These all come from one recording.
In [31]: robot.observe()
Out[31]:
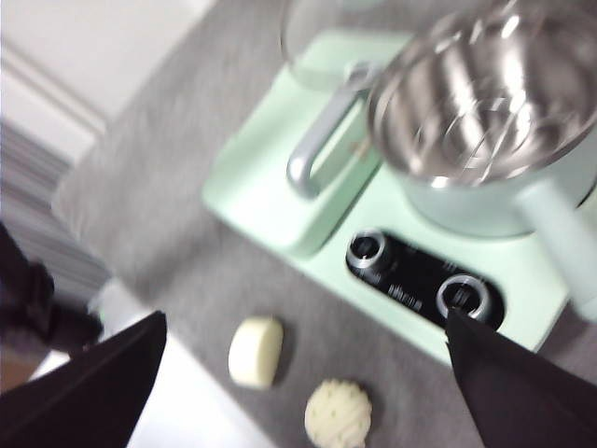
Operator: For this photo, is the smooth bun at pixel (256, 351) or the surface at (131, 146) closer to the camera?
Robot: Comparing the smooth bun at pixel (256, 351) with the surface at (131, 146), the nearer to the camera is the smooth bun at pixel (256, 351).
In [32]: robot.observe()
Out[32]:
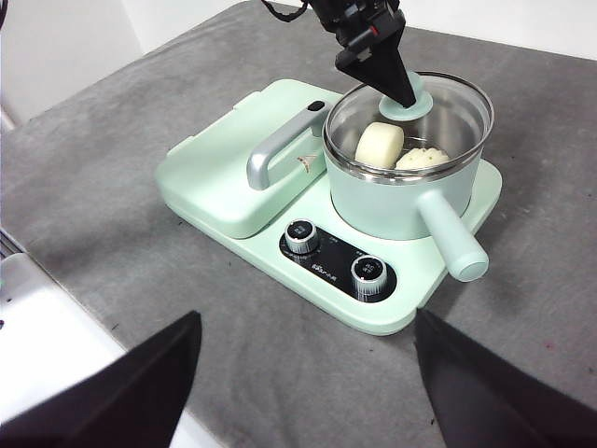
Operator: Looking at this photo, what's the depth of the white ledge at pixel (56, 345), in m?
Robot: The distance between the lens and the white ledge at pixel (56, 345) is 0.47 m.
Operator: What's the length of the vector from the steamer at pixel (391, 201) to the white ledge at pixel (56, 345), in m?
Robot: The vector from the steamer at pixel (391, 201) to the white ledge at pixel (56, 345) has a length of 0.39 m.
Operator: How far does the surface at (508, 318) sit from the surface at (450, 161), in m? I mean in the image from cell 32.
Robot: Between the surface at (450, 161) and the surface at (508, 318), the distance is 0.17 m.
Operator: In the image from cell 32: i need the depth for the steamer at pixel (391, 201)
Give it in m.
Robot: The depth of the steamer at pixel (391, 201) is 0.39 m.
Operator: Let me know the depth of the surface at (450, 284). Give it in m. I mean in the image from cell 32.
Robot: The surface at (450, 284) appears at a camera distance of 0.45 m.
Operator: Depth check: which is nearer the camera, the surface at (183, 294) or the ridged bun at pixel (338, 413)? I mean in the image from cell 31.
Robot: In the comparison between the surface at (183, 294) and the ridged bun at pixel (338, 413), the closer to the camera is the ridged bun at pixel (338, 413).
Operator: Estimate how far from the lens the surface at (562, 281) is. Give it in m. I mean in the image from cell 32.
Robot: In camera coordinates, the surface at (562, 281) has a depth of 0.43 m.
